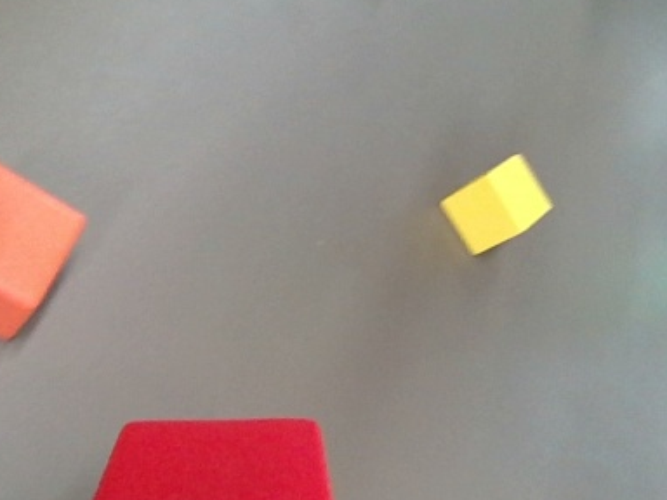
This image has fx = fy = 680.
open gripper how much for the yellow cube? Approx. 5 centimeters
Measure longest side of the yellow cube. Approx. 7 centimeters
In this picture, how far from the camera is the yellow cube? Approx. 48 centimeters
